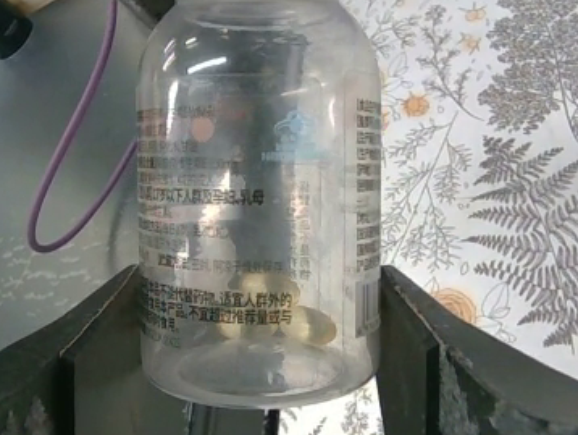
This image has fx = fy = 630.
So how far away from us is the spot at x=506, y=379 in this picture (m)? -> About 0.082 metres from the camera.
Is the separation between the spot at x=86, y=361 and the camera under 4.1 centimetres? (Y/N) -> N
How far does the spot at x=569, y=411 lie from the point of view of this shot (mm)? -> The camera is 67 millimetres from the spot at x=569, y=411.
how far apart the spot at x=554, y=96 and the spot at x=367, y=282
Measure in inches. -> Roughly 15.1 inches in a straight line.
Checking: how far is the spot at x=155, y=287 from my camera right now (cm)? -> About 11.9 centimetres from the camera.
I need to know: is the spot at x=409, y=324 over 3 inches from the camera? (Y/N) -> Y
